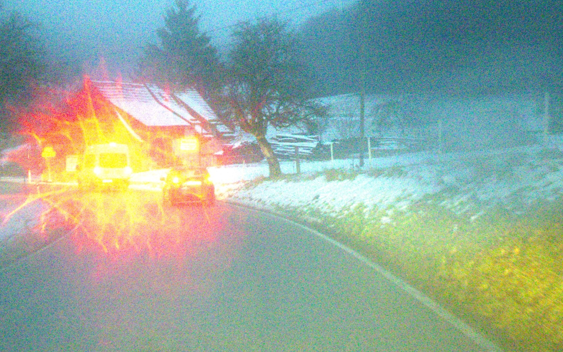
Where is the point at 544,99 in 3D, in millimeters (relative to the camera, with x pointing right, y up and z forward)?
(4375, 1260, 18770)

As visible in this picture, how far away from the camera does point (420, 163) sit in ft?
95.9

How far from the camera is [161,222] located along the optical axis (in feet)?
197

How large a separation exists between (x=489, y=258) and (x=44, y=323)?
483cm

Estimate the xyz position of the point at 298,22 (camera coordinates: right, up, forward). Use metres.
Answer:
(0.73, 6.52, 48.55)

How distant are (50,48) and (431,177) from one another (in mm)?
41763

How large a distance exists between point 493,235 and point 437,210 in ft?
14.5

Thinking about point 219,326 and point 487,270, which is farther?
point 487,270

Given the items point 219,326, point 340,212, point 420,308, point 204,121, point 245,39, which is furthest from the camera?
point 204,121

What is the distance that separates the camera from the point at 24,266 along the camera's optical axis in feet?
58.4

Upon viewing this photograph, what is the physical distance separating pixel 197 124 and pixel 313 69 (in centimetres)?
1418

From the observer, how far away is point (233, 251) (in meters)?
18.6

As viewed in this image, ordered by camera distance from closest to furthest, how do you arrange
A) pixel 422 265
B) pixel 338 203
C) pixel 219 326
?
pixel 219 326 < pixel 422 265 < pixel 338 203

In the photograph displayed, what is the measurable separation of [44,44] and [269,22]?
1812 cm

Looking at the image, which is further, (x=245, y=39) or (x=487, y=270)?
(x=245, y=39)

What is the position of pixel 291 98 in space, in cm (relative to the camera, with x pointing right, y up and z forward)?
(45, 341, 5039)

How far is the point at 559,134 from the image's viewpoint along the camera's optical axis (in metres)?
18.9

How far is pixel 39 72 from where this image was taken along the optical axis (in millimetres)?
63236

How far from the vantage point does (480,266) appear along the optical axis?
1230 cm

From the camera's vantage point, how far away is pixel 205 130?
197 feet

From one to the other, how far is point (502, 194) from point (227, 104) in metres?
44.5

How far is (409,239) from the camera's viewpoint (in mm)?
17373

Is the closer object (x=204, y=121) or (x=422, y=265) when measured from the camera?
(x=422, y=265)
